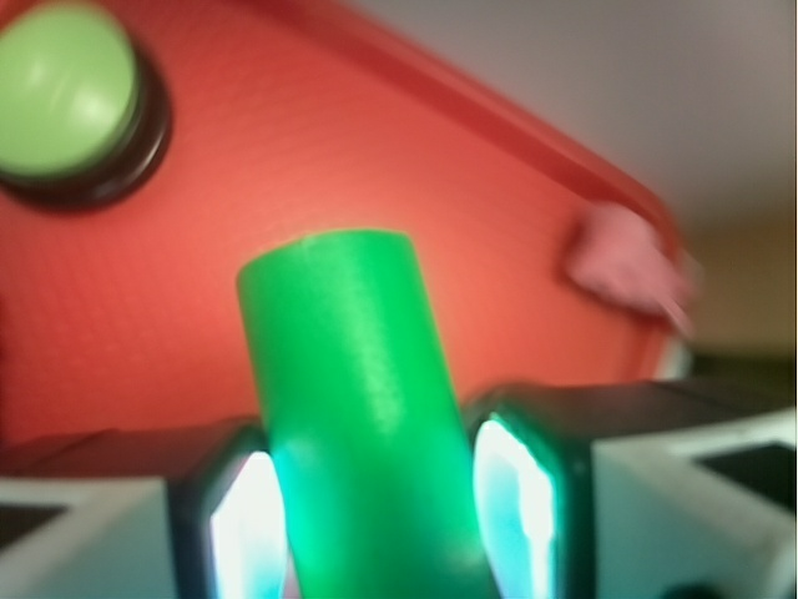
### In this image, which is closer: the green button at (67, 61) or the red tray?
The green button

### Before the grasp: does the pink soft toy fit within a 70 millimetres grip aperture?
Yep

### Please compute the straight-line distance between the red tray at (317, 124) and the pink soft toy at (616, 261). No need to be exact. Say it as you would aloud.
One hundred sixty-nine millimetres

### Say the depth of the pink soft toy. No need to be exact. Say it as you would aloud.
Two hundred ten millimetres

